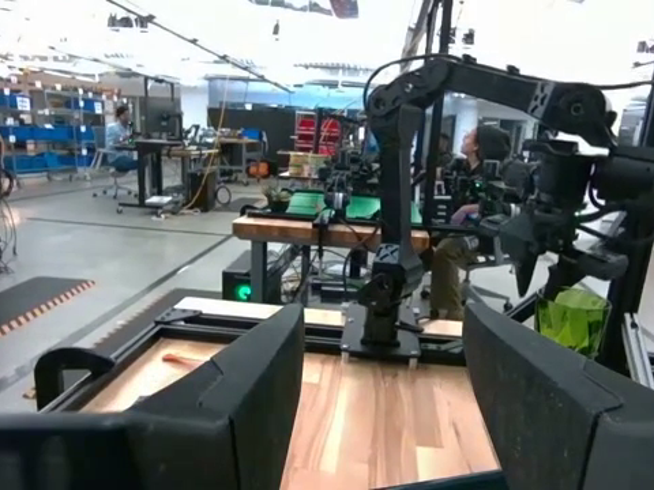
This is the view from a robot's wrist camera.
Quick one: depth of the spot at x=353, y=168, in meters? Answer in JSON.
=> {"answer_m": 1.99}
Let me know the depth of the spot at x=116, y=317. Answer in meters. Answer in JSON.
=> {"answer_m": 2.77}
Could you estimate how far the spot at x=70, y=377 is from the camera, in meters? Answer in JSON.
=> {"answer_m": 0.60}
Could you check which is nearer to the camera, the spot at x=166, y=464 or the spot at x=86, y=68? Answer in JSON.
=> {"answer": "spot at x=166, y=464"}
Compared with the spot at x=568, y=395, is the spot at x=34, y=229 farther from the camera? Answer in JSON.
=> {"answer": true}
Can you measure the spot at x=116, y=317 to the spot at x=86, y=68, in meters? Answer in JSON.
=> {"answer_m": 4.23}
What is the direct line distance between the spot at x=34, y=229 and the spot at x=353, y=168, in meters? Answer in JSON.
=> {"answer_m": 4.12}
